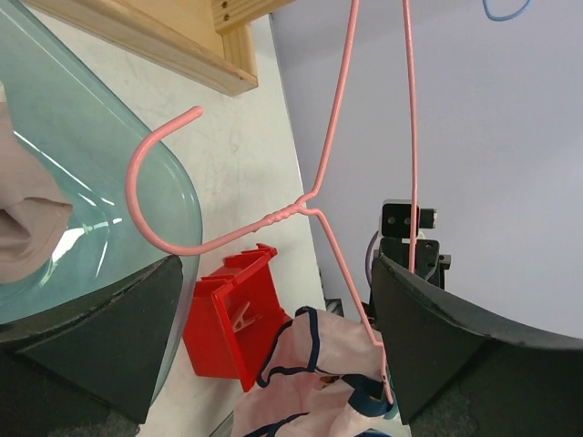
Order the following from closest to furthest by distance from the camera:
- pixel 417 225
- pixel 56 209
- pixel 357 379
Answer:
pixel 56 209 < pixel 357 379 < pixel 417 225

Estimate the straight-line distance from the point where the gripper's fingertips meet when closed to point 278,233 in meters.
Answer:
0.510

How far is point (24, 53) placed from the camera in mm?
252

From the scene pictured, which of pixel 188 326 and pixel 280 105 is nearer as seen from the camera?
pixel 188 326

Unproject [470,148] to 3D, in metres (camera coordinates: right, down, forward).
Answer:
(0.349, -0.142, 0.687)

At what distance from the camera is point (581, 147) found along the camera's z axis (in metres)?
0.614

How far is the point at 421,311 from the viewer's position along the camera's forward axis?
0.095 m

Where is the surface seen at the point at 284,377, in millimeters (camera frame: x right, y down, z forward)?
(-6, 175, 403)

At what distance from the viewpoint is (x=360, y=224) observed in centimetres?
80.5

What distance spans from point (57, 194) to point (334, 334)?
28.2 cm

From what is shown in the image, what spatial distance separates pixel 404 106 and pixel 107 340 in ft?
2.438

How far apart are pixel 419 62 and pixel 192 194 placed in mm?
571

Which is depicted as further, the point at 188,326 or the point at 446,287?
the point at 446,287

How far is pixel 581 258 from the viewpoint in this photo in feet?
2.098

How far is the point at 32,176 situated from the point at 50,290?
10.1 centimetres

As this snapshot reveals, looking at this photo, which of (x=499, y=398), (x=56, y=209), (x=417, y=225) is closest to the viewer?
(x=499, y=398)

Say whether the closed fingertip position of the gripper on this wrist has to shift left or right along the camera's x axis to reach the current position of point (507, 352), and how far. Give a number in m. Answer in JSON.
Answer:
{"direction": "right", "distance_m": 0.040}

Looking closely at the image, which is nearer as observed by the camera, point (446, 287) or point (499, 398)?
point (499, 398)

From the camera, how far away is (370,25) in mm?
727

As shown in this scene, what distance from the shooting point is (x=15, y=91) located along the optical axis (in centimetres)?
27.3

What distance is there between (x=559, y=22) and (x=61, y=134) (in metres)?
0.763

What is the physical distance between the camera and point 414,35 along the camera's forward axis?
0.695 meters

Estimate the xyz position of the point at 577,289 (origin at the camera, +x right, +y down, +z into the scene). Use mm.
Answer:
(530, 124, 650)

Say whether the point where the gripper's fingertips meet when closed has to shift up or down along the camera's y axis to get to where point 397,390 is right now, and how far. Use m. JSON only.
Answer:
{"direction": "down", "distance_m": 0.037}

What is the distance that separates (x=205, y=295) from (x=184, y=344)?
0.079 metres

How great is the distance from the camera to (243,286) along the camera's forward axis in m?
0.529

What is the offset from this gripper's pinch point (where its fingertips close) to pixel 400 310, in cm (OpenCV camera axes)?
(4.0, 1.1, -3.7)
